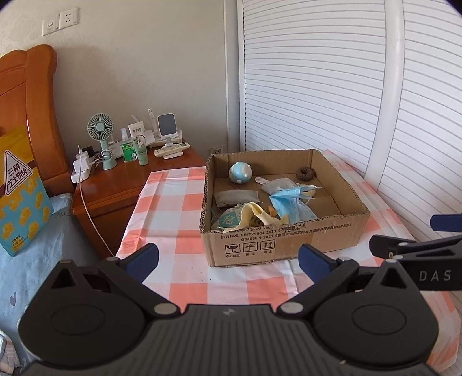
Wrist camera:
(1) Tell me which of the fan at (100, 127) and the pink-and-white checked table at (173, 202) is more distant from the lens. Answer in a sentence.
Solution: For the fan at (100, 127) versus the pink-and-white checked table at (173, 202), the deeper object is the fan.
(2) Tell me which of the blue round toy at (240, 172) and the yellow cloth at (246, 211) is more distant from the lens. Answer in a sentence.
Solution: For the blue round toy at (240, 172) versus the yellow cloth at (246, 211), the deeper object is the blue round toy.
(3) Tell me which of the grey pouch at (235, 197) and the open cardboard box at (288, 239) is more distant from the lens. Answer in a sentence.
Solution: For the grey pouch at (235, 197) versus the open cardboard box at (288, 239), the deeper object is the grey pouch.
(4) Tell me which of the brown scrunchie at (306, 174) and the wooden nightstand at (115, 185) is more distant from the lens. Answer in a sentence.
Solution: For the brown scrunchie at (306, 174) versus the wooden nightstand at (115, 185), the deeper object is the wooden nightstand.
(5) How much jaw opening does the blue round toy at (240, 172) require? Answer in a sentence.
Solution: The breadth of the blue round toy at (240, 172) is about 4.8 centimeters.
